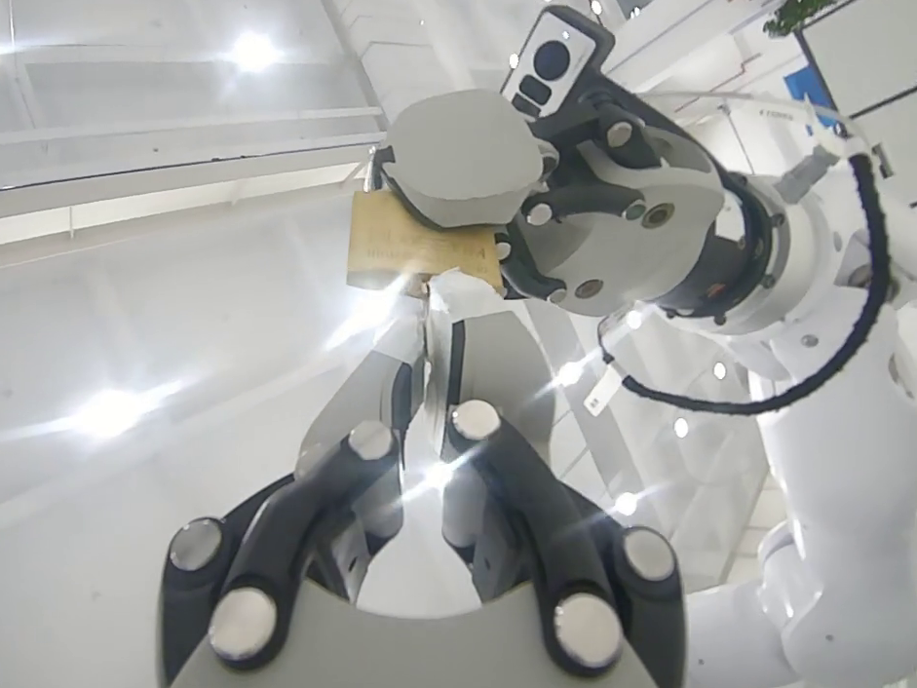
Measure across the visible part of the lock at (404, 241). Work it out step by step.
True size ≈ 5.4 cm
Edge pixels: (350, 237), (496, 249)
Size in pixels = √((496 − 350)² + (249 − 237)²) = 146 px
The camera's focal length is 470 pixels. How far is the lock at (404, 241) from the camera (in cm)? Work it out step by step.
Distance from the camera = focal length × true size ÷ size in pixels = 470 × 5.4 ÷ 146 = 17.4 cm
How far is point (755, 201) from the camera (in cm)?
25.2
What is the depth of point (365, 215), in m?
0.177
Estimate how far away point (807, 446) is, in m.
0.290
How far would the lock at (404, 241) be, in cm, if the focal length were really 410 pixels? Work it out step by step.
Distance from the camera = focal length × true size ÷ size in pixels = 410 × 5.4 ÷ 146 = 15.2 cm
